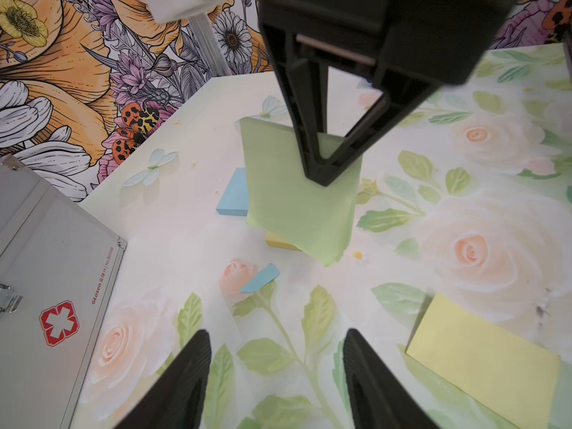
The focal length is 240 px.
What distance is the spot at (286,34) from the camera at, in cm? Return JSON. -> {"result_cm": 8.2}
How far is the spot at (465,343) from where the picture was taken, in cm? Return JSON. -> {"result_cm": 18.4}
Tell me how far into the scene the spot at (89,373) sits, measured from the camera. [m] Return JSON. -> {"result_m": 0.253}
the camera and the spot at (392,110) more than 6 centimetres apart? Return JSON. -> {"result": true}
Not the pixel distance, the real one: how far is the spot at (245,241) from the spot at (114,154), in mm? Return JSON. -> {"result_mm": 431}
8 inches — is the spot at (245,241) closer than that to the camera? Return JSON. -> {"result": false}
